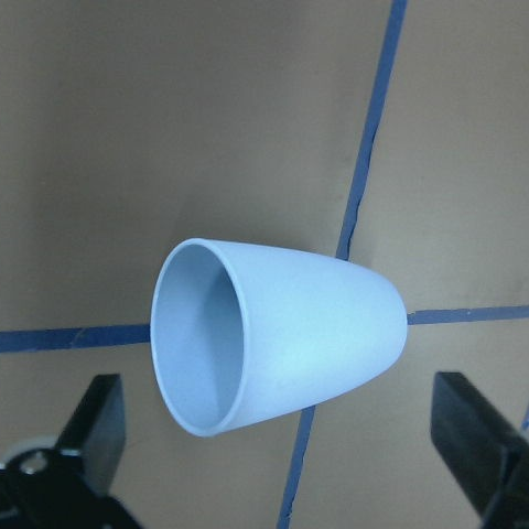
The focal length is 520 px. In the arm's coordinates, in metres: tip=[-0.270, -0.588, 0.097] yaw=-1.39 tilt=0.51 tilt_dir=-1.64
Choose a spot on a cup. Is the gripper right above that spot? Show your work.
Cup: pixel (266, 331)
Going straight down, the gripper lands at: (244, 358)
Error right in the picture ≈ 0.010 m
Error up in the picture ≈ 0.006 m
Picture right, in the arm's axes = (cos(yaw), sin(yaw)) = (cos(-1.39), sin(-1.39)) = (0.180, -0.984)
Picture up, in the arm's axes = (-sin(yaw), cos(yaw)) = (0.984, 0.180)
Move = error right * picture right + error up * picture up = 0.010 * (0.180, -0.984) + 0.006 * (0.984, 0.180) = (0.008, -0.009) m
New position = tip + move = (-0.270, -0.588) + (0.008, -0.009) = (-0.262, -0.597) m
Distance to move = sqrt(0.008^2 + (-0.009)^2) = 0.012 m
Lined up (within 0.02 m)? 0.012 < 0.02, so yes
